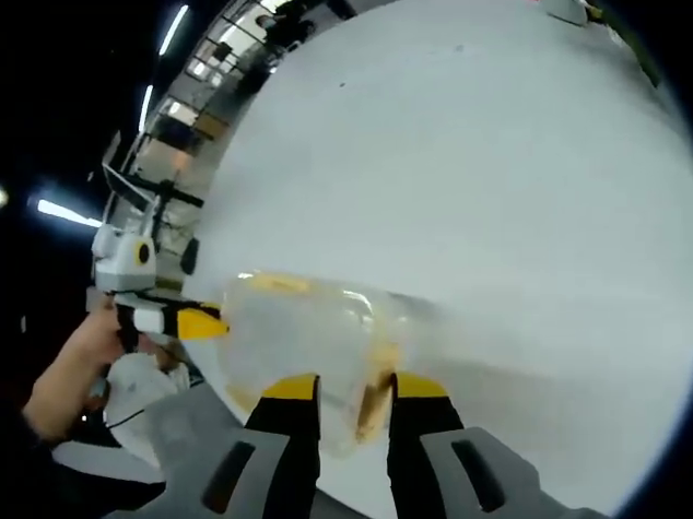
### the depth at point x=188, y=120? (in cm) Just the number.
304.1

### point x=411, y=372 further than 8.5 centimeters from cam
yep

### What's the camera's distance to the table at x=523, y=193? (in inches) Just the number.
5.5

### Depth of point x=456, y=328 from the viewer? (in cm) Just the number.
15.2

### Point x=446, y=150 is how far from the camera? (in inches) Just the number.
7.4

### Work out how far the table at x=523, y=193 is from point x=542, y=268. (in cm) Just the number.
6.2

